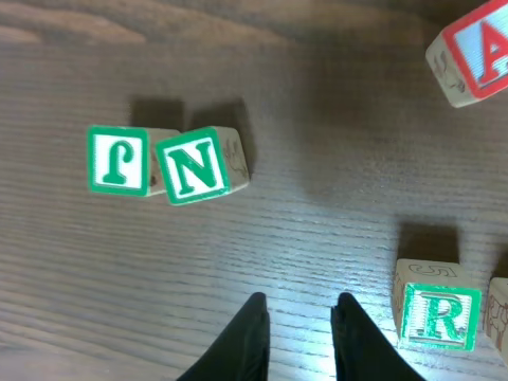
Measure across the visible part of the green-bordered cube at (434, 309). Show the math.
Physical size ≈ 3.7 cm
Endpoints: (430, 347), (440, 263)
Size in the image = √((440 - 430)² + (347 - 263)²) = 85 px
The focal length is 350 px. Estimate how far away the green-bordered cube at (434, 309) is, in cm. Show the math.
Distance from the camera = focal length × physical size / size in the image = 350 × 3.7 / 85 = 15.2 cm
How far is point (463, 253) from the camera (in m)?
0.165
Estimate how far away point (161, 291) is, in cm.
19.3
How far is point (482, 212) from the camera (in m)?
0.161
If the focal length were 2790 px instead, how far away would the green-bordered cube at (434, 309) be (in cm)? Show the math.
Distance from the camera = focal length × physical size / size in the image = 2790 × 3.7 / 85 = 121.4 cm
